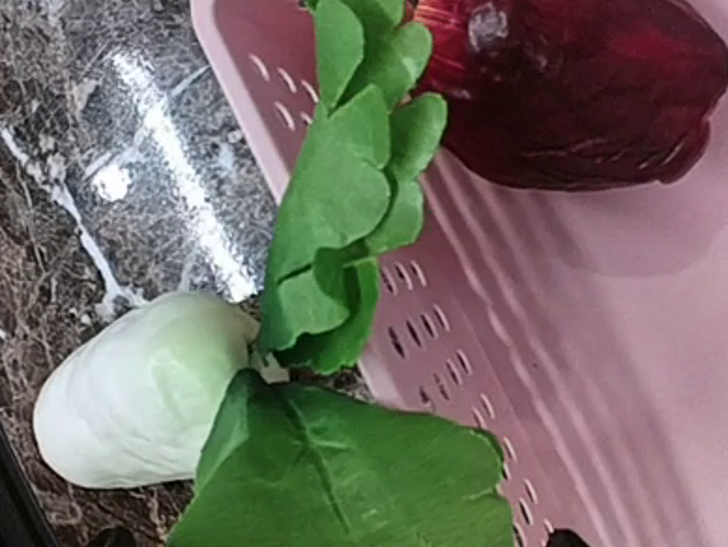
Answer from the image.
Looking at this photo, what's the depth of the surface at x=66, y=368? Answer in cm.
About 19.9 cm.
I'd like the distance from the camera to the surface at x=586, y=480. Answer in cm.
Close to 19.5 cm.
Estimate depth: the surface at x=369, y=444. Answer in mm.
Estimated at 112 mm.
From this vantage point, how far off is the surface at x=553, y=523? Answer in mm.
I'd say 196 mm.
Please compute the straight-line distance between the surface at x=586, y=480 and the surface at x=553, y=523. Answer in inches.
The distance is about 0.7 in.
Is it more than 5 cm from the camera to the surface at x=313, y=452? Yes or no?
Yes
